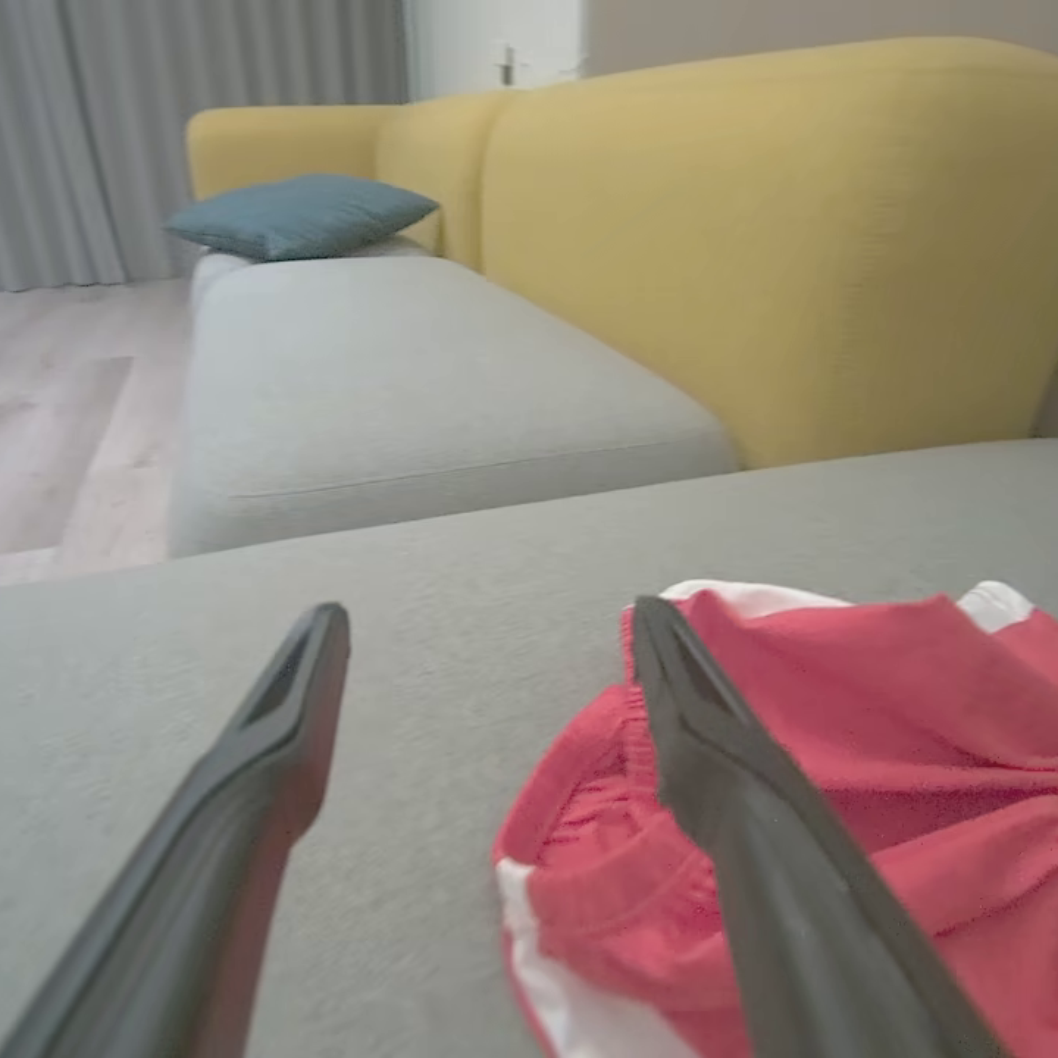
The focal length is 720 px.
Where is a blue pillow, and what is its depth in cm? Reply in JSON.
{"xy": [319, 215], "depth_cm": 157.8}
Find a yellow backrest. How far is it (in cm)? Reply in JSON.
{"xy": [810, 218], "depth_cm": 65.0}
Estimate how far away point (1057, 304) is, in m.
0.684
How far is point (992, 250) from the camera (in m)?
0.624
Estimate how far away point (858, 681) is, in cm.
24.0
